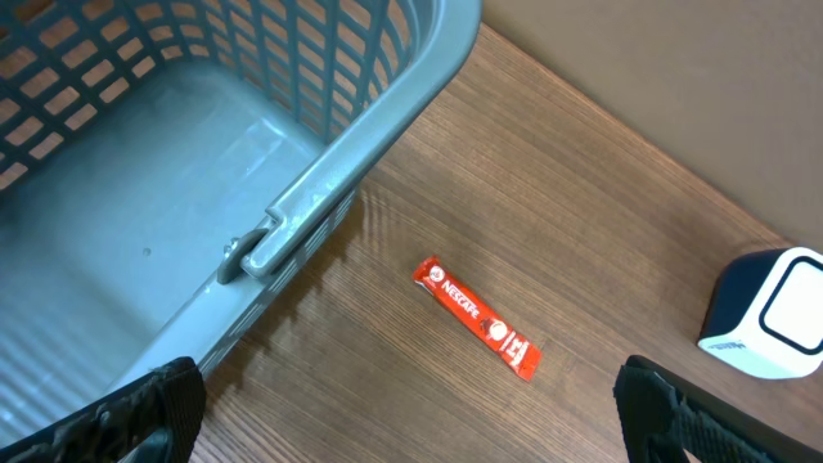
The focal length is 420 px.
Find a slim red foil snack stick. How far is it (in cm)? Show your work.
Pixel: (518, 353)
Edge pixels: (420, 264), (535, 369)
Size in the image = sqrt((535 - 420)**2 + (369 - 264)**2) = 156 px
Real size ~ 15.7 cm
Distance from the camera = focal length * real size / size in the image = 420 * 15.7 / 156 = 42.3 cm
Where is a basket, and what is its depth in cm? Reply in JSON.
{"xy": [178, 178], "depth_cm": 38.6}
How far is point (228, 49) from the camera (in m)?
0.382
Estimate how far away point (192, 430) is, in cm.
9.1
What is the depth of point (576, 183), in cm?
48.6
